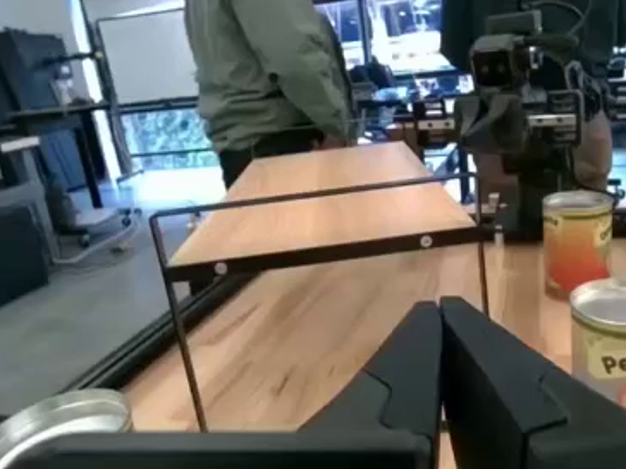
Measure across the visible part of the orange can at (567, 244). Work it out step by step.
Real size ≈ 6.1 cm
Endpoints: (544, 244), (609, 244)
Size in the image = 609 - 544 = 65 px
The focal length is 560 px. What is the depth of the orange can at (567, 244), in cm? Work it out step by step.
Depth = focal length * real size / size in the image = 560 * 6.1 / 65 = 52.6 cm
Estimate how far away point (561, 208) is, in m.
0.54
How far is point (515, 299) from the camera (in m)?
0.58
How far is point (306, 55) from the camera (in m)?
1.15
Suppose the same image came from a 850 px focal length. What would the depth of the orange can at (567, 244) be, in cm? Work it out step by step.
Depth = focal length * real size / size in the image = 850 * 6.1 / 65 = 79.8 cm
